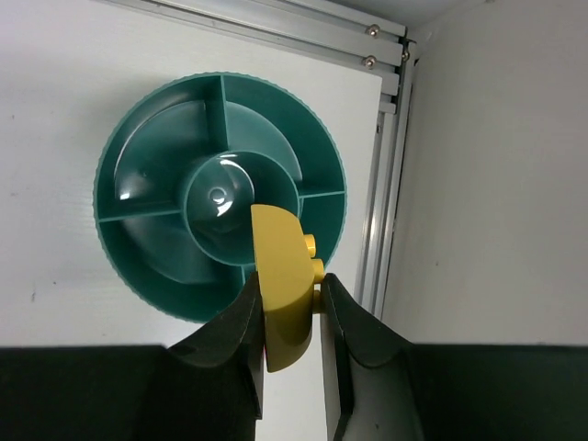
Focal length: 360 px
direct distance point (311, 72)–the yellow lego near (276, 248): 9.2 inches.
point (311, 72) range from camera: 12.4 inches.
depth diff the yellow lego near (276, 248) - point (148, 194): -4.8 inches.
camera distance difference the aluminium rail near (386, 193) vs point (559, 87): 5.5 inches.
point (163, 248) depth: 10.3 inches.
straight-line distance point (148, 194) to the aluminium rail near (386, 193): 9.3 inches.
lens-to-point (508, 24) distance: 11.0 inches.
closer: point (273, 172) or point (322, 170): Point (273, 172).
